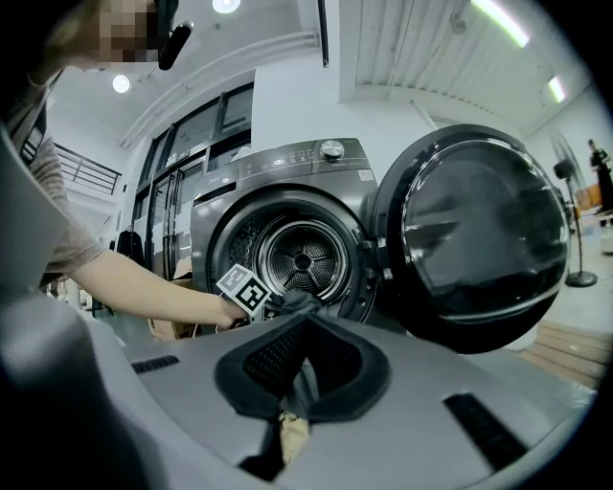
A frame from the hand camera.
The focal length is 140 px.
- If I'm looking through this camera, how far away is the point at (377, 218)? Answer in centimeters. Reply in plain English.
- The distance from the camera to the point at (377, 218) is 28.2 centimeters.
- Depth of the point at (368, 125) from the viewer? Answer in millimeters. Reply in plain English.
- The depth of the point at (368, 125) is 1284 millimeters.
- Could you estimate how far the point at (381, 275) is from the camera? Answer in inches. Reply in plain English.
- The camera is separated from the point at (381, 275) by 11.3 inches.
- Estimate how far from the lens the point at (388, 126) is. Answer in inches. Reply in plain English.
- The depth of the point at (388, 126) is 49.6 inches.
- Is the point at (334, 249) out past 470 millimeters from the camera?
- yep
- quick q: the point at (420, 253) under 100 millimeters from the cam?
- nope
